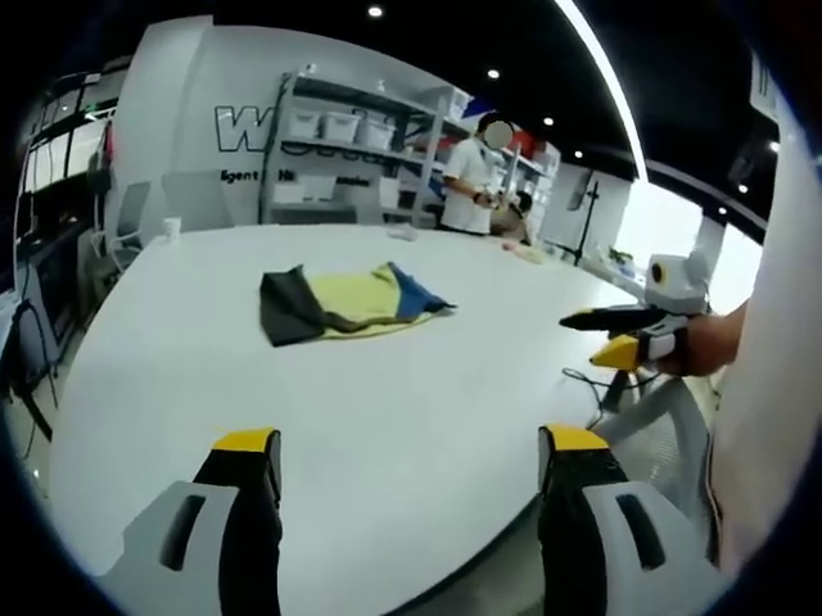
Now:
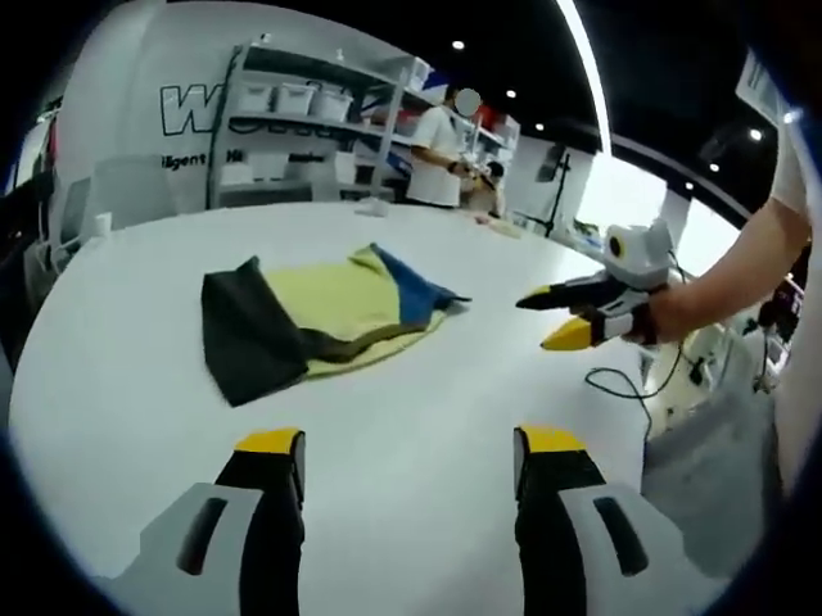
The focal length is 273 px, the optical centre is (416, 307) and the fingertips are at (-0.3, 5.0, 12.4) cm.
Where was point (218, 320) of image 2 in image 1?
[272, 304]
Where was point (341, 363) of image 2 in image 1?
[347, 332]
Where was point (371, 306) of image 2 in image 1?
[377, 303]
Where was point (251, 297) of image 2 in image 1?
[296, 290]
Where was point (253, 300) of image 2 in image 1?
[298, 293]
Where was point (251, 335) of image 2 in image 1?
[293, 313]
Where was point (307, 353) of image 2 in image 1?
[326, 324]
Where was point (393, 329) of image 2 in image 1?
[388, 319]
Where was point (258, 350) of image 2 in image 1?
[296, 321]
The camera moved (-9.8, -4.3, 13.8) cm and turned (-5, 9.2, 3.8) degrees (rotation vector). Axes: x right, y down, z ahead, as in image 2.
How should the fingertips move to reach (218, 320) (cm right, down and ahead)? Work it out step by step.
Same point in image 1: (272, 304)
Lens distortion: too large to triangulate
Estimated depth ≈ 26.0 cm
Right of the camera ≈ -23.2 cm
Down from the camera ≈ 1.5 cm
Offset = (right, down, depth) − fingertips = (-23.2, 1.5, 26.0) − (-0.3, 5.0, 12.4) = (-22.9, -3.5, 13.6) cm
Would the fingertips close on that exact spot? no
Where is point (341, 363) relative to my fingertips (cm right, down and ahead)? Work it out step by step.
Same point in image 1: (347, 332)
Lens distortion: small
Without the rotation = (347, 332) rotated by (5, -9.2, -3.8) degrees = (300, 315)
Parallax in y = 315 − 363 = -48 px
Pixels from centre = 315 − 307 = 8 px
Depth = (focal length × move down − pixels from centre × move ahead) ÷ parallax = (273 × (-4.3) − 8 × 13.8) ÷ (-48) = (-1173.9 − 110.4) ÷ (-48) = -1284.3 ÷ (-48) = 26.8 cm
Right of the camera ≈ -7.6 cm
Down from the camera ≈ 5.7 cm
Offset = (right, down, depth) − fingertips = (-7.6, 5.7, 26.8) − (-0.3, 5.0, 12.4) = (-7.3, 0.7, 14.4) cm
Would the fingertips close on that exact spot? no
